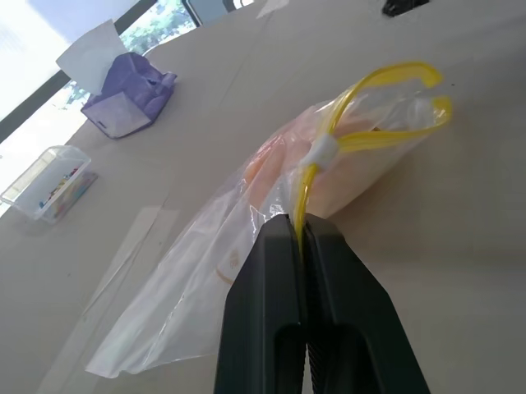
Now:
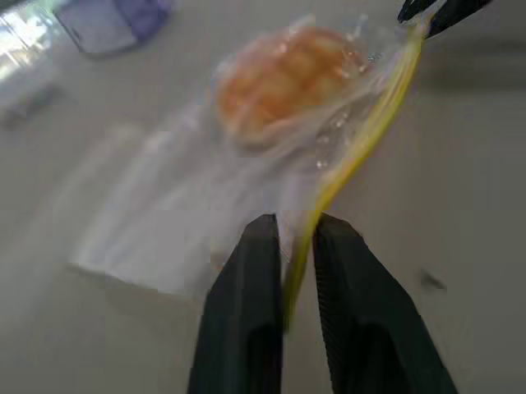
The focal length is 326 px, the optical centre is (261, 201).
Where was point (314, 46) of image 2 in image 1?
moved
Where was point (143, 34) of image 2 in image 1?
[154, 113]
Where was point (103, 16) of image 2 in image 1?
[121, 106]
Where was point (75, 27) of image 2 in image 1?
[99, 119]
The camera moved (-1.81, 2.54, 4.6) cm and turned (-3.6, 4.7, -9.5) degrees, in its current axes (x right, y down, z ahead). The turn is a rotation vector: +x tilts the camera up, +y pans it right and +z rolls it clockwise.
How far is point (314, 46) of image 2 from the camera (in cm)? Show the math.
In image 1: it moved, so can't triangulate
Depth by eye ≈ 18.4 cm
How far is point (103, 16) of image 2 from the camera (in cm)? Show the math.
In image 1: (121, 106)
Lens distortion: too large to triangulate
Depth by eye ≈ 36.7 cm
